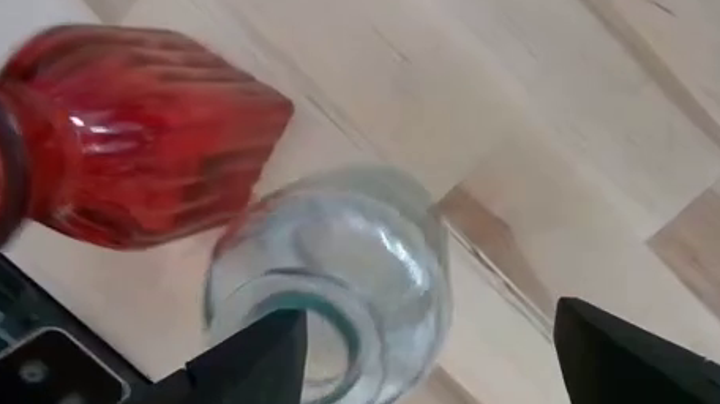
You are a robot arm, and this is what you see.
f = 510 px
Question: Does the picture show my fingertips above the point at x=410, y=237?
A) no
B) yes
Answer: A

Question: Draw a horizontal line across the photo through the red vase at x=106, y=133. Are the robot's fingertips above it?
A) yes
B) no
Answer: B

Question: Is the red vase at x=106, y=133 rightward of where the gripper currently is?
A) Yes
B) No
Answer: B

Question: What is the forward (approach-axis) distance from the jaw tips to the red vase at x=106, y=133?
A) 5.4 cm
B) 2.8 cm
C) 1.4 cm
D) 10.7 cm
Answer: C

